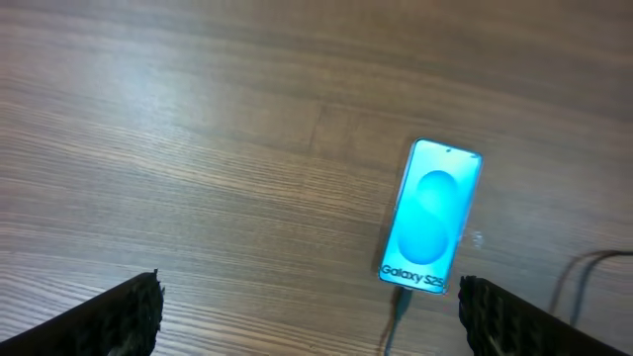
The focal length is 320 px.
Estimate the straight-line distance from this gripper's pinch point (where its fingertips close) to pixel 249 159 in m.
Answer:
0.23

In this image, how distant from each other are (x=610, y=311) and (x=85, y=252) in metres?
0.55

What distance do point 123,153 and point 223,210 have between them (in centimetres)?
11.0

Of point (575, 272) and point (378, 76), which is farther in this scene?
point (575, 272)

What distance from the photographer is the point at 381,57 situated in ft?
1.02

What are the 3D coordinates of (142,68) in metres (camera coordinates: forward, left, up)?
(0.302, 0.165, 0.105)

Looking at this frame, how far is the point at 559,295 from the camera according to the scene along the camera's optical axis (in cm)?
33.6

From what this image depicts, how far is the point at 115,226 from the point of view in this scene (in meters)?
0.31

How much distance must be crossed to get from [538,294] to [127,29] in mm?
491

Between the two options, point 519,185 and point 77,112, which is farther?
point 519,185

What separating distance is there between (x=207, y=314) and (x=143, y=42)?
27.3 cm

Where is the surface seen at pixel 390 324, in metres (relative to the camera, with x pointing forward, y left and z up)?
(0.331, -0.076, -0.151)

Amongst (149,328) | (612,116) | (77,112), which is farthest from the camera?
(612,116)

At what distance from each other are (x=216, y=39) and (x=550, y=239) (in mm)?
393

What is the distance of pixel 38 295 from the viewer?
0.31 m

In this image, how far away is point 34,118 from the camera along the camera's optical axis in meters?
0.30

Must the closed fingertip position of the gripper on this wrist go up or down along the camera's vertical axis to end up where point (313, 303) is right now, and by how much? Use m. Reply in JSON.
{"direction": "down", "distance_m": 0.092}

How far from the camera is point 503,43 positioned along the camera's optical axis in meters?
0.32

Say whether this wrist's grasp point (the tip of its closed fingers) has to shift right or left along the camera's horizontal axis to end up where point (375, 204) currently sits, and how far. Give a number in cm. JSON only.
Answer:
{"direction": "right", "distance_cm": 5.9}

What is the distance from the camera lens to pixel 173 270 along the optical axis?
12.48 inches

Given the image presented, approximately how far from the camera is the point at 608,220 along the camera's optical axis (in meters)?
0.33

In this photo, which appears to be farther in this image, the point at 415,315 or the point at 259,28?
the point at 415,315

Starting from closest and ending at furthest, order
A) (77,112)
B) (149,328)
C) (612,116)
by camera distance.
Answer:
(149,328) < (77,112) < (612,116)

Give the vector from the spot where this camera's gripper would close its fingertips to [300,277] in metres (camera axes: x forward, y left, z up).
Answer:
(0.228, 0.016, -0.065)

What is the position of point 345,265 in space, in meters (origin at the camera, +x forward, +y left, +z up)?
(0.324, -0.029, -0.087)

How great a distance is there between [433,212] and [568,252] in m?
0.16

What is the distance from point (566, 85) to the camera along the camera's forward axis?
12.66 inches
